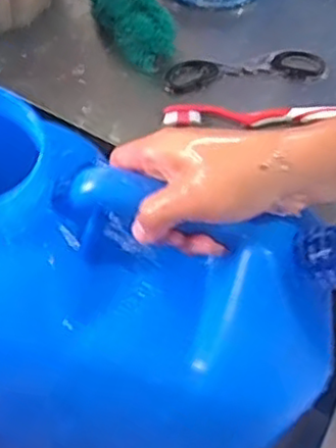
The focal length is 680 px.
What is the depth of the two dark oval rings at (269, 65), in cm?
63.7
